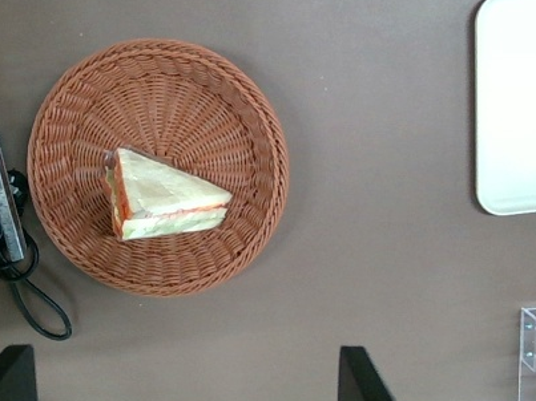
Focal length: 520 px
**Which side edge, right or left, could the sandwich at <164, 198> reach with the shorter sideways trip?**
left

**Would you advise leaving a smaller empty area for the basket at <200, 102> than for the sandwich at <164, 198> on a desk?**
no

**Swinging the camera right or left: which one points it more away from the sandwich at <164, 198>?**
right

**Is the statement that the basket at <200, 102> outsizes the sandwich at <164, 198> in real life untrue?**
no

